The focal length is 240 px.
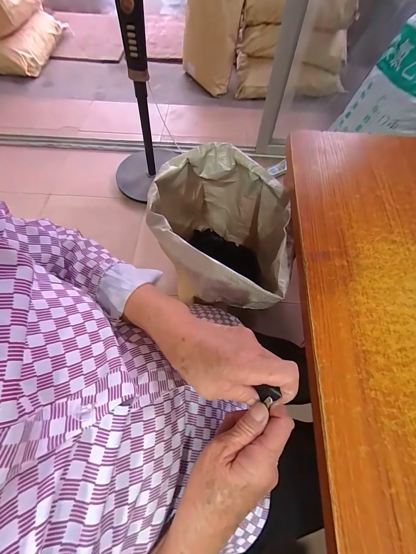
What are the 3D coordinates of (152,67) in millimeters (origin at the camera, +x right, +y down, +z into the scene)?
(-389, -1480, 1664)

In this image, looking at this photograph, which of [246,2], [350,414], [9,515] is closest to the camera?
[9,515]

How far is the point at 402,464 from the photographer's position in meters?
0.27

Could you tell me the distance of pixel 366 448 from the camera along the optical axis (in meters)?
0.27

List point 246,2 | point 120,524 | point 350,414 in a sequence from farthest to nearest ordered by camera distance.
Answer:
point 246,2 → point 350,414 → point 120,524

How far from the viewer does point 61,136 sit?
1.34 meters

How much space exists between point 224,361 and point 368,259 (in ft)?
1.01

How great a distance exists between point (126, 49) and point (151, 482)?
110.4cm

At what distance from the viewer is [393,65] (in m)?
0.78

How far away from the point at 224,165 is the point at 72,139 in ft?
3.95

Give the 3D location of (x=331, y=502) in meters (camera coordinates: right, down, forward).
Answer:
(0.132, 0.240, 0.252)

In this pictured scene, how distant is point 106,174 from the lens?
1244 mm

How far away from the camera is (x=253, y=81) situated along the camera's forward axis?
1392mm

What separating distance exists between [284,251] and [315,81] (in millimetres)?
1453

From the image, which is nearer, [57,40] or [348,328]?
[348,328]

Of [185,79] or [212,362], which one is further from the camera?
[185,79]

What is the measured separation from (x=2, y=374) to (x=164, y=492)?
0.575ft

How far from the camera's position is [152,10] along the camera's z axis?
1844 millimetres

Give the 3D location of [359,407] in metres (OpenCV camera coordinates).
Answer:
(0.187, 0.161, 0.291)

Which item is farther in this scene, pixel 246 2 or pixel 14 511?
pixel 246 2

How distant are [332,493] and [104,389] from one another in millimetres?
268

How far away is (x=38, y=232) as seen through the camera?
252 mm

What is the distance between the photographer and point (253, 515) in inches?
11.81
